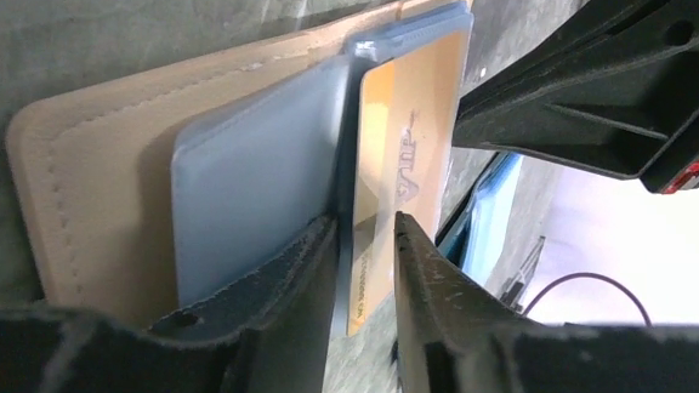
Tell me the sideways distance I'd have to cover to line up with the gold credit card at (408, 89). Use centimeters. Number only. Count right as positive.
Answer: 1.3
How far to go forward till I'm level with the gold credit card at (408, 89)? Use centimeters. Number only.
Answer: 2.7
